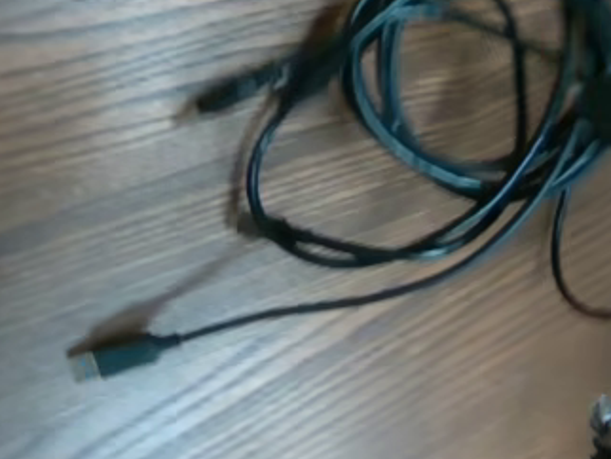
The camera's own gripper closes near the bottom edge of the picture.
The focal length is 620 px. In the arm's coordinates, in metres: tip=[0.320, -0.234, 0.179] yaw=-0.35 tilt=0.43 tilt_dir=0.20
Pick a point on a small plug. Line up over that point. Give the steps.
Small plug: pixel (128, 353)
Spot straight below the gripper: (138, 204)
Gap right in the image ≈ -0.008 m
Gap up in the image ≈ -0.068 m
Image right, in the arm's axes = (cos(yaw), sin(yaw)) = (cos(-0.35), sin(-0.35)) = (0.939, -0.343)
Image up, in the arm's axes = (-sin(yaw), cos(yaw)) = (0.343, 0.939)
Move = gap right * image right + gap up * image up = -0.008 * (0.939, -0.343) + (-0.068) * (0.343, 0.939) = (-0.031, -0.061) m
Goal = tip + move = (0.320, -0.234) + (-0.031, -0.061) = (0.289, -0.295) m
Distance to move = sqrt((-0.031)^2 + (-0.061)^2) = 0.068 m
Lined up already (within 0.02 m)? 0.068 >= 0.02, so no
